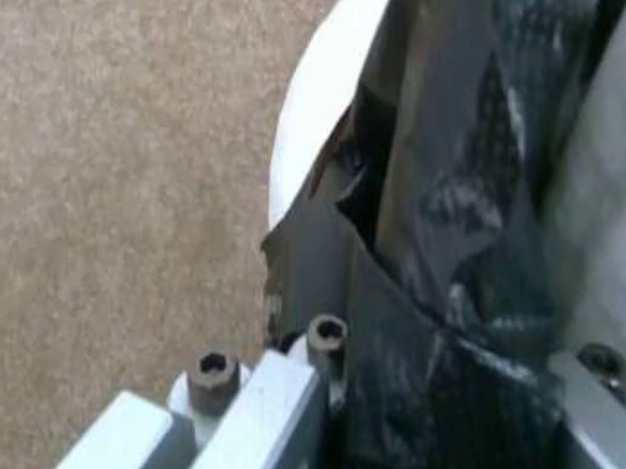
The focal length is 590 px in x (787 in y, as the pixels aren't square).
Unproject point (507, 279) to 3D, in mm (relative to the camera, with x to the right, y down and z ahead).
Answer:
(26, 5, 80)

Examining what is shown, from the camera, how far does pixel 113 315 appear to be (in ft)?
1.376

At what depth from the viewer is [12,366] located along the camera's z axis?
396mm

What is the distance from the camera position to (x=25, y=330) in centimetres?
40.4

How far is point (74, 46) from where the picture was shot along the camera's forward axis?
47.1 cm

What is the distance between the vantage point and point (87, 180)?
0.443 meters

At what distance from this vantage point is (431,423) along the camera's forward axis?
0.270 ft

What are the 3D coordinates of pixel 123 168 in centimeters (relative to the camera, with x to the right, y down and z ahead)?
(-14.7, -3.8, 45.1)

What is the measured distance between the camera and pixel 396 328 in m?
0.084

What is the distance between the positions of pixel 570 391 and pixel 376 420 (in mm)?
29

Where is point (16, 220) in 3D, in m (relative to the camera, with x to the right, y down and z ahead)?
(-0.215, -0.008, 0.423)

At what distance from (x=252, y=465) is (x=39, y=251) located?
1.287 ft

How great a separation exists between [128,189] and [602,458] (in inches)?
16.30

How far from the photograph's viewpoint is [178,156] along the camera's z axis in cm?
46.4

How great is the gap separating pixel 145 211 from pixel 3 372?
0.126m

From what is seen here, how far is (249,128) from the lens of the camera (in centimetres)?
48.6

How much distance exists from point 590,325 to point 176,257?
36.3 cm
